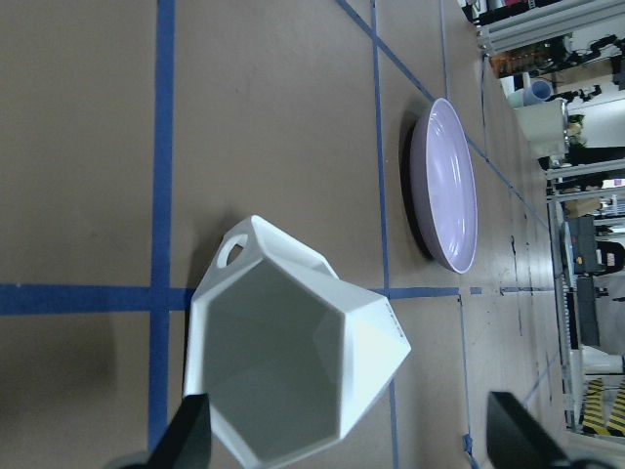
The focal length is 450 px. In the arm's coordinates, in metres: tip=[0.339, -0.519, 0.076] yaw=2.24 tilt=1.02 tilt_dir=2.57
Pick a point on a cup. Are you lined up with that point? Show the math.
Cup: pixel (293, 382)
Going straight down, the gripper lands at: (318, 395)
Gap right in the picture ≈ 0.000 m
Gap up in the picture ≈ 0.004 m
Picture right, in the arm's axes = (cos(yaw), sin(yaw)) = (cos(2.24), sin(2.24)) = (-0.620, 0.784)
Picture up, in the arm's axes = (-sin(yaw), cos(yaw)) = (-0.784, -0.620)
Move = gap right × picture right + gap up × picture up = 0.000 × (-0.620, 0.784) + 0.004 × (-0.784, -0.620) = (-0.003, -0.002) m
Goal = tip + move = (0.339, -0.519) + (-0.003, -0.002) = (0.336, -0.521) m
Length of the move = √((-0.003)² + (-0.002)²) = 0.004 m
Lined up (within 0.02 m)? 0.004 < 0.02, so yes
